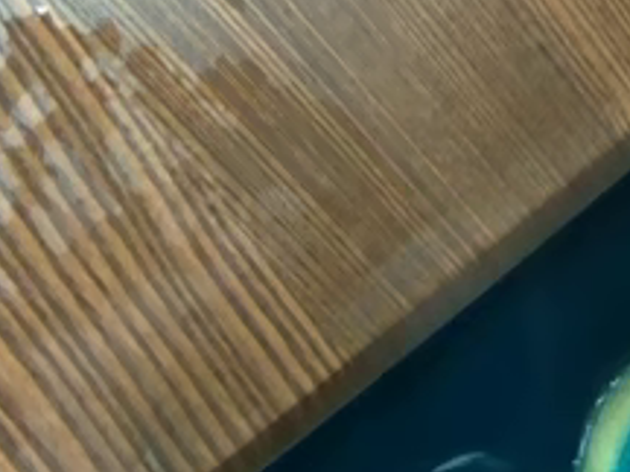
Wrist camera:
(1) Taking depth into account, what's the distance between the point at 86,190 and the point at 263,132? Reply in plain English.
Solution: The vector from the point at 86,190 to the point at 263,132 has a length of 5.6 cm.
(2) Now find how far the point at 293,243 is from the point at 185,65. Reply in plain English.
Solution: The distance from the point at 185,65 to the point at 293,243 is 6.5 cm.
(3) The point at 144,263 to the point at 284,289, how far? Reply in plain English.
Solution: A straight line from the point at 144,263 to the point at 284,289 would be 4.4 cm long.
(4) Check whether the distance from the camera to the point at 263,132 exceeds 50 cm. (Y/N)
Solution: N.
